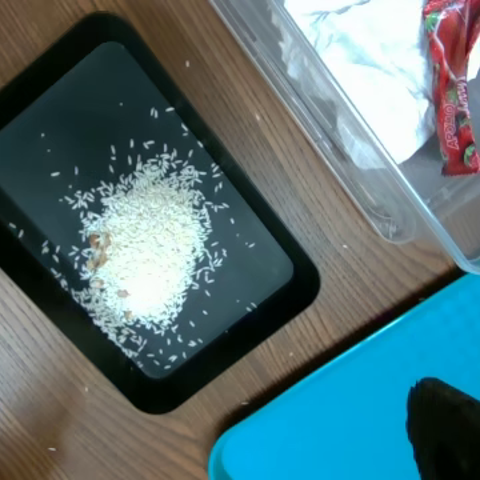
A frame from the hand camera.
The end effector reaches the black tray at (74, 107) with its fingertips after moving 0.10 m left, 0.02 m up and 0.28 m forward.
